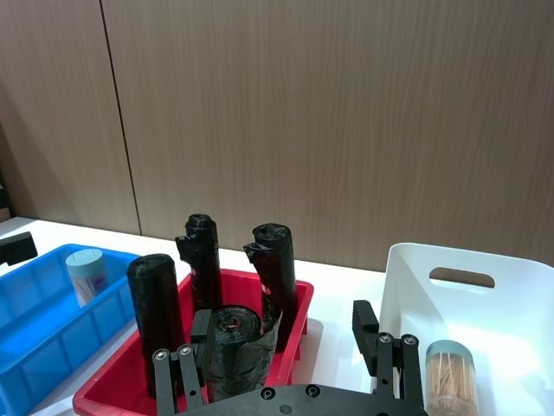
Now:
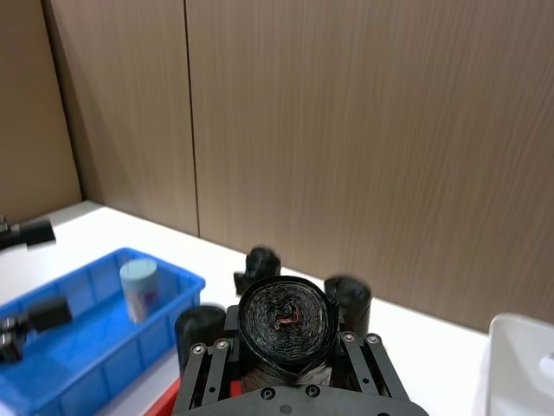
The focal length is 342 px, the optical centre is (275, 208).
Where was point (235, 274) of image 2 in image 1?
[177, 238]
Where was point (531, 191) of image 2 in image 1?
[411, 149]
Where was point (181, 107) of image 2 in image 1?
[110, 110]
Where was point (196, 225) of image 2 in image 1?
[137, 224]
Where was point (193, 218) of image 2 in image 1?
[133, 218]
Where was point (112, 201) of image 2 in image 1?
[46, 214]
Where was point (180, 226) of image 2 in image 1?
[121, 228]
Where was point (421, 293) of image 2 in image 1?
[344, 250]
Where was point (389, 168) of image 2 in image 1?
[302, 145]
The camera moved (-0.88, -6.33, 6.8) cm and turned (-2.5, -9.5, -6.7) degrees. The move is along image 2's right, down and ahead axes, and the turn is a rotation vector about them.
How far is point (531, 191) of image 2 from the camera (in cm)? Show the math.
In image 1: (411, 149)
Lens distortion: small
Corrected for the turn = (411, 149) rotated by (2.5, 9.5, 6.7) degrees = (491, 149)
Shift in y = 149 - 191 = -42 px
Pixels from centre = 149 - 208 = -59 px
Depth = (focal length × move down - pixels from centre × move ahead) / shift = (342 × (-6.33) - (-59) × 6.8) / (-42) = (-2164.86 - (-401.2)) / (-42) = -1763.66 / (-42) = 42.0 cm
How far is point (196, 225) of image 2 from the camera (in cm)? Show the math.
In image 1: (137, 224)
Lens distortion: small
Corrected for the turn = (137, 224) rotated by (2.5, 9.5, 6.7) degrees = (199, 196)
Shift in y = 196 - 225 = -29 px
Pixels from centre = 196 - 208 = -12 px
Depth = (focal length × move down - pixels from centre × move ahead) / shift = (342 × (-6.33) - (-12) × 6.8) / (-29) = (-2164.86 - (-81.6)) / (-29) = -2083.26 / (-29) = 71.8 cm
